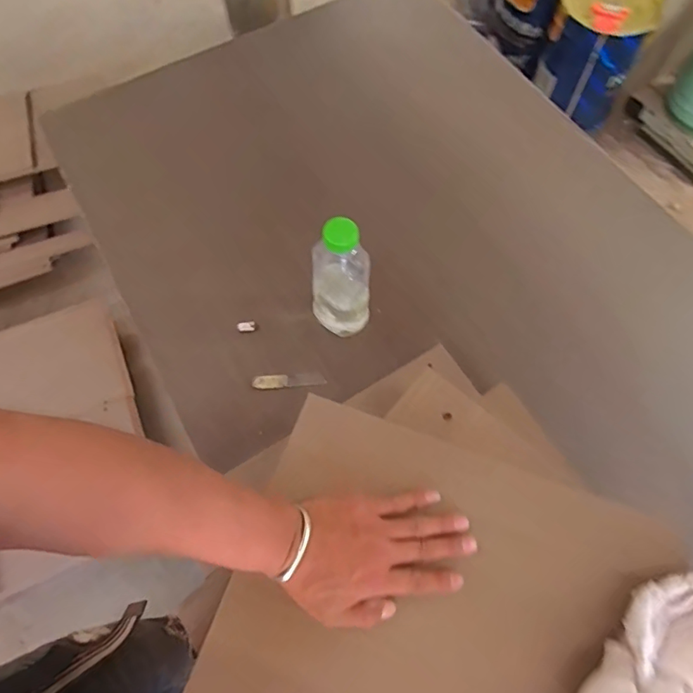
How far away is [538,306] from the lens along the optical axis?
0.737m

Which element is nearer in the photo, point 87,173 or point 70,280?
point 87,173

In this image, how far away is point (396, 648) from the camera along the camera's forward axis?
1.475ft

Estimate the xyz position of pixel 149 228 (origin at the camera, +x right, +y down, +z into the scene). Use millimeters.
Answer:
(-342, -205, 845)

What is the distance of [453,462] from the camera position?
0.515 meters

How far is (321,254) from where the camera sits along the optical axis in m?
0.615

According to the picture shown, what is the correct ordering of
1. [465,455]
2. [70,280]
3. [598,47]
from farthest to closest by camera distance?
[70,280] > [598,47] > [465,455]

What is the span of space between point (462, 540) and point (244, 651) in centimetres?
21.9

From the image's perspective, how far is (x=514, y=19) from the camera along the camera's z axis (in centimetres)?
148.3

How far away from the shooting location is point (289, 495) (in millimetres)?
487

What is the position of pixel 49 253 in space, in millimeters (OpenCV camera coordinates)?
(-826, -258, 1353)

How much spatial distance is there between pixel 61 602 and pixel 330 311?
38.73 inches

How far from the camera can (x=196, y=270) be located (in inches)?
34.48

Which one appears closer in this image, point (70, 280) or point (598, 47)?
point (598, 47)

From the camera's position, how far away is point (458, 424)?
53.5cm

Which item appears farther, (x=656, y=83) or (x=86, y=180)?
(x=656, y=83)

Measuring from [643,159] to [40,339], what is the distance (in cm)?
189.3

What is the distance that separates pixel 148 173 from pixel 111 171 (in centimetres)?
6.0

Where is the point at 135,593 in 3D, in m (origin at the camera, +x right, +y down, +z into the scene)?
(-0.497, 0.582, 1.146)

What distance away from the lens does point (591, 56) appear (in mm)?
1312

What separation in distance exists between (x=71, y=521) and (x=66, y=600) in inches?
41.74

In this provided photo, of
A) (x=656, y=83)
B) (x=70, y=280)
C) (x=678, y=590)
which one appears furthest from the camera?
(x=656, y=83)

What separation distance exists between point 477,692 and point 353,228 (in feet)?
1.560
